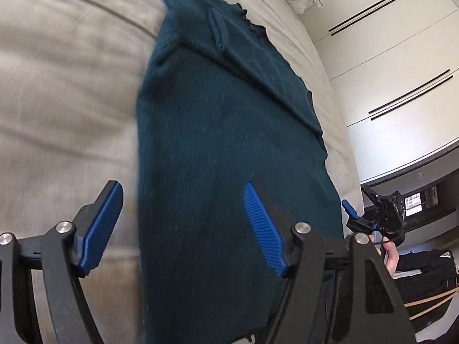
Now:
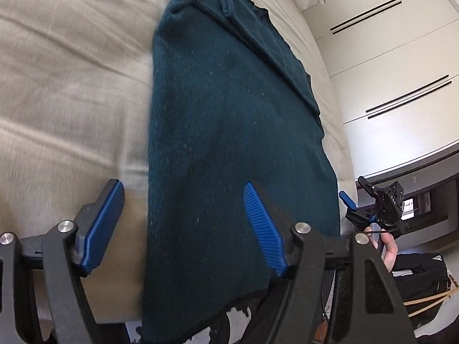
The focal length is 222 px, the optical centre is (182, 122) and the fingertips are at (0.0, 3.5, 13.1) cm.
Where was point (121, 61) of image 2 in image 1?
[101, 144]
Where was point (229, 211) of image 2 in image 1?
[228, 265]
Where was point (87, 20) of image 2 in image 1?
[59, 100]
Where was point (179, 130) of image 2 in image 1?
[169, 212]
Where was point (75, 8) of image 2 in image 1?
[43, 87]
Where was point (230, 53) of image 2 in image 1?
[225, 96]
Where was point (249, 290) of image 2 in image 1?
[249, 327]
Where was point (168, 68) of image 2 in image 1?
[154, 141]
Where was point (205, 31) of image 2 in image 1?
[196, 75]
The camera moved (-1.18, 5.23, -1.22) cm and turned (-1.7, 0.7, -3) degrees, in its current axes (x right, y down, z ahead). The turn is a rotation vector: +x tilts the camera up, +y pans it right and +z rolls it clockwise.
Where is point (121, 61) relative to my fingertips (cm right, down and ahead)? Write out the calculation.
Match in image 1: (101, 144)
Lens distortion: small
Corrected for the turn = (101, 144) rotated by (1.7, -0.7, 3) degrees = (97, 133)
Shift in y = 133 − 61 = 72 px
Pixels from centre = 133 − 122 = 11 px
Depth = (focal length × move down − pixels from centre × move ahead) / shift = (222 × 5.23 − 11 × (-1.22)) / 72 = (1161.06 − (-13.42)) / 72 = 1174.48 / 72 = 16.3 cm
Right of the camera ≈ -4.7 cm
Down from the camera ≈ -4.7 cm
From the fingertips = (right, down, depth) − fingertips = (-4.7, -4.7, 16.3) − (0.0, 3.5, 13.1) = (-4.7, -8.2, 3.2) cm
Would the fingertips close on that exact spot? no
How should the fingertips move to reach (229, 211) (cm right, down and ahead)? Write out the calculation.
Match in image 1: (228, 265)
Lens distortion: too large to triangulate
Depth ≈ 17.3 cm
Right of the camera ≈ 3.9 cm
Down from the camera ≈ 7.5 cm
From the fingertips = (right, down, depth) − fingertips = (3.9, 7.5, 17.3) − (0.0, 3.5, 13.1) = (3.9, 4.0, 4.2) cm
Would the fingertips close on that exact spot? no
